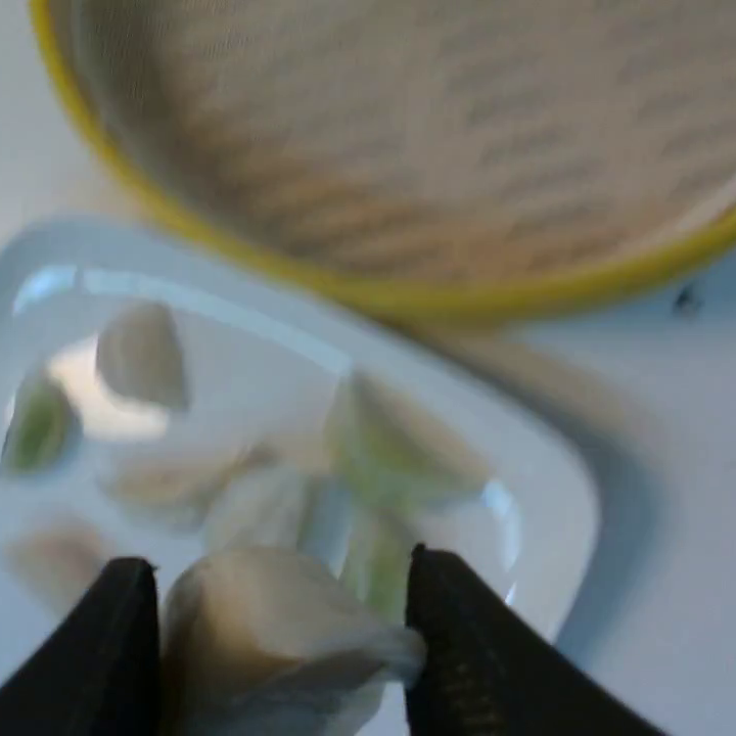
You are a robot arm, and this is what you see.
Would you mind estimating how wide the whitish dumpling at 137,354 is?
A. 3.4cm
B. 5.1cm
A
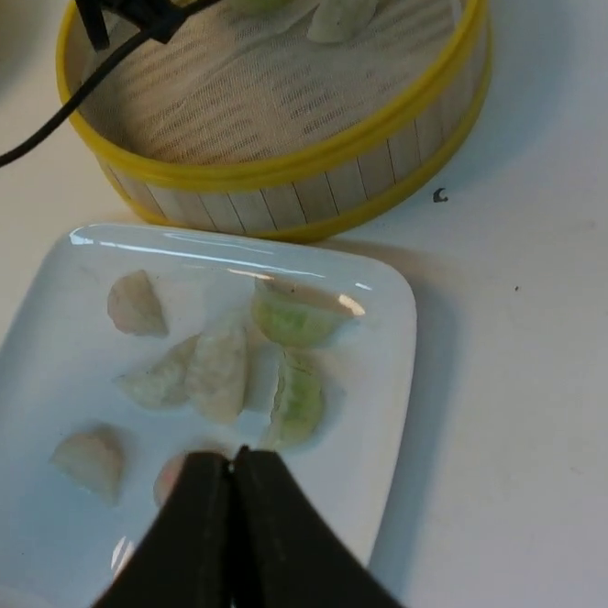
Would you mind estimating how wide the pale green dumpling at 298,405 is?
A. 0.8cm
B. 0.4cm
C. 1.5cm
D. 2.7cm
D
